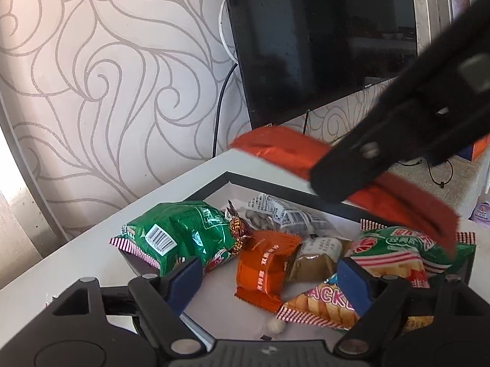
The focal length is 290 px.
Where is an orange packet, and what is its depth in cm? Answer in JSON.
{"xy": [266, 258], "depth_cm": 21.6}
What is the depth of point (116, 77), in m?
0.440
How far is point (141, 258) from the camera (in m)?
0.250
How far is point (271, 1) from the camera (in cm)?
49.6
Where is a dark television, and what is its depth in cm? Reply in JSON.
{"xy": [323, 29], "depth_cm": 61.8}
